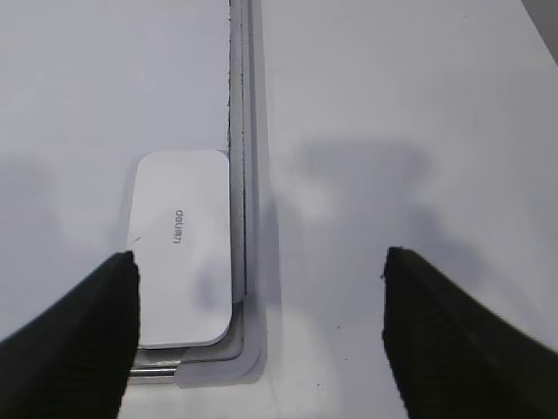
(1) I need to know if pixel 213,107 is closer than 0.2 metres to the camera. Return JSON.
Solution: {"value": false}
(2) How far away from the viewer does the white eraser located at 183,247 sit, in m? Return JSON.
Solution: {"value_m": 0.298}
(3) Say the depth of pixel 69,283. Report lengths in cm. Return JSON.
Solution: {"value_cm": 32.5}
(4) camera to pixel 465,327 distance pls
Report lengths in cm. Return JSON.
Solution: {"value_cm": 8.5}
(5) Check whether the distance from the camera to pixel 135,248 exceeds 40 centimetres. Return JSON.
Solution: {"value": false}
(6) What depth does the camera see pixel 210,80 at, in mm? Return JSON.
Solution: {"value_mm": 424}
